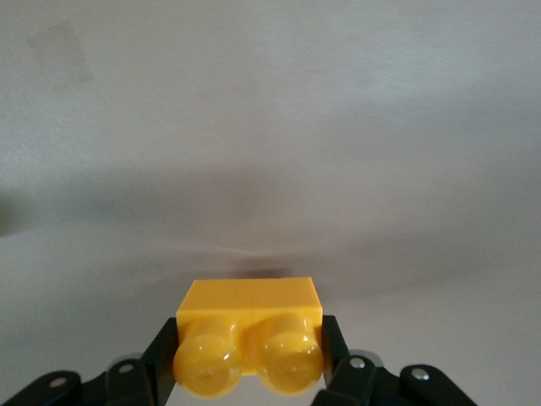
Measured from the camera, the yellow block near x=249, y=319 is 5.4 in away.
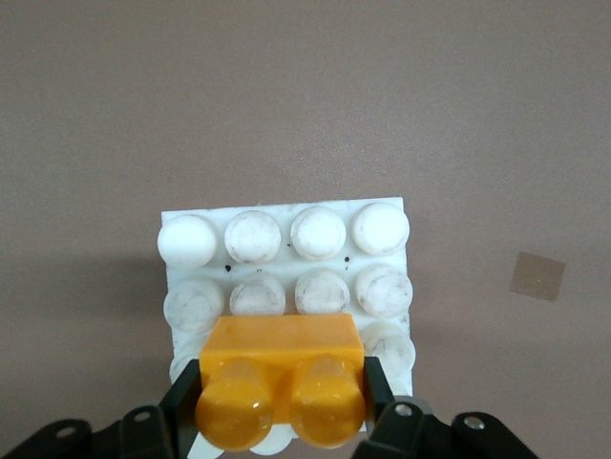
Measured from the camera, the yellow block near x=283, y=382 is 5.4 in away.
